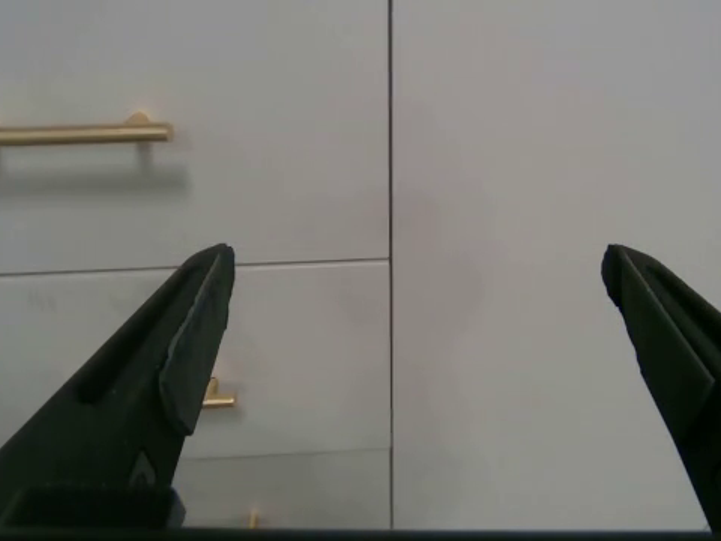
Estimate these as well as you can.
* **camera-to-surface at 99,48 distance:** 27.4 cm
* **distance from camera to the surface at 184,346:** 9.7 cm
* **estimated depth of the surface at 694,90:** 30.7 cm
